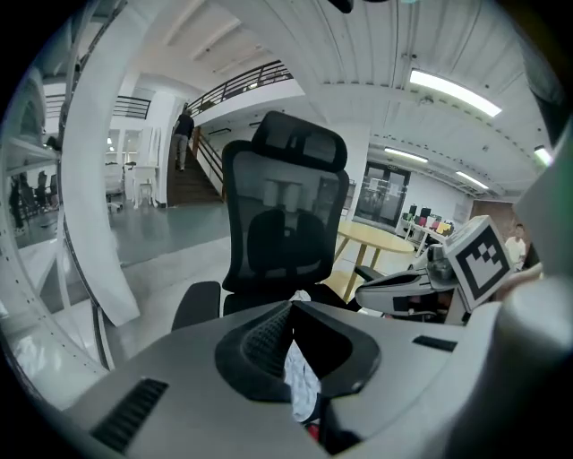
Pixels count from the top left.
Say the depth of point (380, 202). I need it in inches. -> approx. 170.5 inches
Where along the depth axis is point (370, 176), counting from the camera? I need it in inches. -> approx. 169.9 inches
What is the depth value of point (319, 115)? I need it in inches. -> approx. 100.1 inches
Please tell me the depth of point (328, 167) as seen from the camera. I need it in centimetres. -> approx. 48.5 centimetres
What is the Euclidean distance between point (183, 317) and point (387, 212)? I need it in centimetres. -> approx. 566.2 centimetres
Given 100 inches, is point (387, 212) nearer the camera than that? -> no
